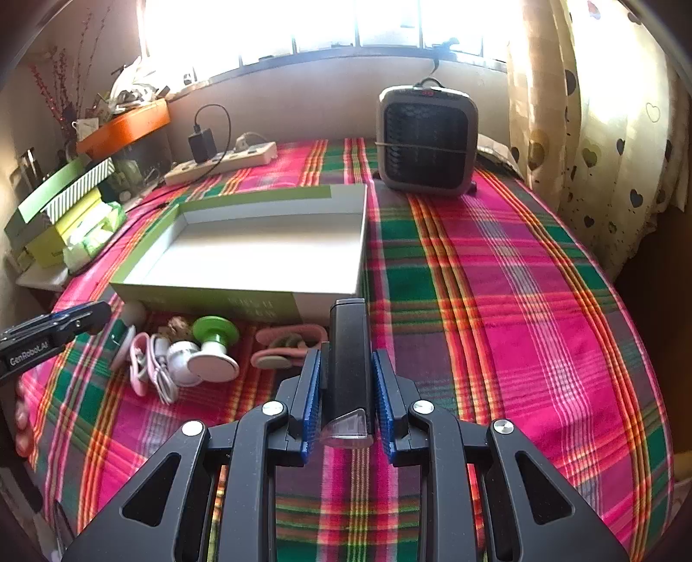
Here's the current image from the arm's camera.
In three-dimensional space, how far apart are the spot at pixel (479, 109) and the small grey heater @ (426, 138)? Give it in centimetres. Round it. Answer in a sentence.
A straight line from the spot at pixel (479, 109) to the small grey heater @ (426, 138) would be 37 centimetres long.
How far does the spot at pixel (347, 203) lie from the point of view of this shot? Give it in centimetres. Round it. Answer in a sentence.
From the lens, the spot at pixel (347, 203) is about 27 centimetres away.
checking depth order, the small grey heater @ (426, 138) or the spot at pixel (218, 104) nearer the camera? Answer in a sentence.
Of the spot at pixel (218, 104) and the small grey heater @ (426, 138), the one nearer the lens is the small grey heater @ (426, 138).
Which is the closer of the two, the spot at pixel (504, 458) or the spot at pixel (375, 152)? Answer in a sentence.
Weighing the spot at pixel (504, 458) against the spot at pixel (375, 152) for camera distance, the nearer is the spot at pixel (504, 458).
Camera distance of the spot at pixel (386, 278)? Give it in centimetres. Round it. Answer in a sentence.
The spot at pixel (386, 278) lies at roughly 21 centimetres from the camera.
